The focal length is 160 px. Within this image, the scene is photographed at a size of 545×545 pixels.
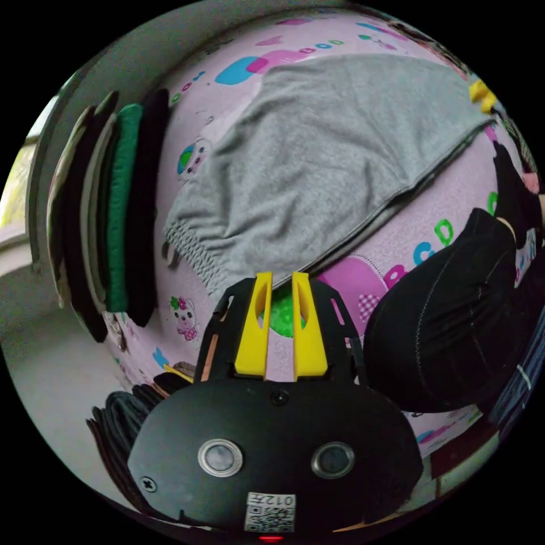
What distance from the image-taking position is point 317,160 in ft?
0.66

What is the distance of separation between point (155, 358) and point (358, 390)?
74.0 cm

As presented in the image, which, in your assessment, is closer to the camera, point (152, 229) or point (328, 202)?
point (328, 202)

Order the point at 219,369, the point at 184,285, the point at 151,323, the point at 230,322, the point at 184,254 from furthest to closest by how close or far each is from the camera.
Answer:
1. the point at 151,323
2. the point at 184,285
3. the point at 184,254
4. the point at 230,322
5. the point at 219,369

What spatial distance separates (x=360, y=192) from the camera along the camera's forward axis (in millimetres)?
184

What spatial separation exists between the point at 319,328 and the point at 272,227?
176 millimetres

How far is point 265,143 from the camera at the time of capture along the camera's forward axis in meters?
0.21

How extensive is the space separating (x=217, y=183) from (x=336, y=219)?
197mm

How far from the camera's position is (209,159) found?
21.8 cm

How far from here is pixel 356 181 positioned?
0.602ft

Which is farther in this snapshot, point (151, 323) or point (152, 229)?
point (151, 323)

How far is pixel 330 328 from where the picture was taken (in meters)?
0.08

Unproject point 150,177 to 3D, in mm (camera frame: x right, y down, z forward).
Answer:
(-328, -264, 294)

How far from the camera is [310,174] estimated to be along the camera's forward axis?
205 millimetres

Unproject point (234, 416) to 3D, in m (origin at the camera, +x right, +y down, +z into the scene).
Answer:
(-0.014, 0.046, 0.041)

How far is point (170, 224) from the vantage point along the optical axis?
254 mm

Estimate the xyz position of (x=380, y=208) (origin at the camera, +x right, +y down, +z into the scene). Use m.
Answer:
(0.151, -0.098, 0.186)

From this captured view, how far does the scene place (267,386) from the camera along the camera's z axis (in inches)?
1.98

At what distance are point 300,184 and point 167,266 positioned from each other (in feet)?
1.15

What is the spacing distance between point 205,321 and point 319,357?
33.1cm

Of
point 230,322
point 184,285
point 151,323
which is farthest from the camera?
point 151,323

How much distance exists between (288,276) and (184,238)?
0.20m
